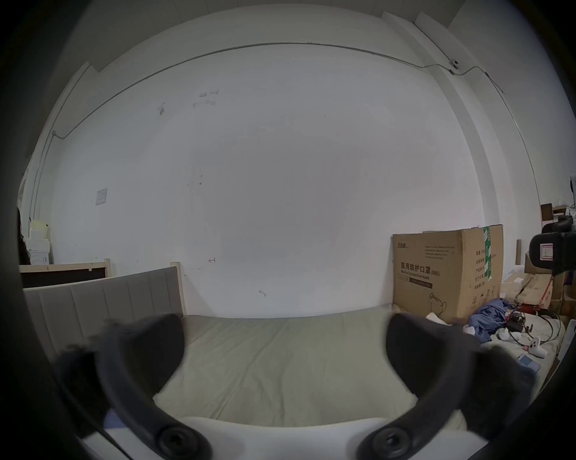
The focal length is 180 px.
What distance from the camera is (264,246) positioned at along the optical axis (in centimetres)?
112.1

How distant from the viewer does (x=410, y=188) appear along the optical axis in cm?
114.4

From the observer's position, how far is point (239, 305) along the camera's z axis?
1093mm

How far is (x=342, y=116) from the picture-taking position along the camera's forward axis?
1180 mm

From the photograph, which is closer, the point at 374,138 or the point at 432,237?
the point at 432,237

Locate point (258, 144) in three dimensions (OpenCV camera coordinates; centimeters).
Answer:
(-20.6, -60.9, 116.4)

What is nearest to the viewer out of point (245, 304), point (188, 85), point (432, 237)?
point (432, 237)

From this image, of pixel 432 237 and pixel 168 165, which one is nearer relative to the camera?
pixel 432 237

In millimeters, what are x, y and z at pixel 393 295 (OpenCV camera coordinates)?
(762, 478, 1086)

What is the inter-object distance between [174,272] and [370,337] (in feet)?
4.001

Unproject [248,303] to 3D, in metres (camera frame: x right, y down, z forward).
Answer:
(-0.256, 0.488, 1.094)

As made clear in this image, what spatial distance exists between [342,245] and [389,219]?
1.302 ft

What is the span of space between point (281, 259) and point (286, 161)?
0.656m

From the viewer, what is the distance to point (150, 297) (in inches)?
28.41

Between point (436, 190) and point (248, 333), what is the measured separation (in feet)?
5.701

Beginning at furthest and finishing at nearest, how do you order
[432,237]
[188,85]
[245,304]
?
[188,85], [245,304], [432,237]

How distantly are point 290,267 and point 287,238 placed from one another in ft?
0.618

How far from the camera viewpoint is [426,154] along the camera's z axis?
1.161 meters

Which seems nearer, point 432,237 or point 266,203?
point 432,237

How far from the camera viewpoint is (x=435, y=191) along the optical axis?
1143 millimetres

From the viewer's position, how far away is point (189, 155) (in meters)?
1.161

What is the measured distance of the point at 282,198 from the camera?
1.140m

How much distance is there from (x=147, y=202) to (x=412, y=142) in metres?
2.259
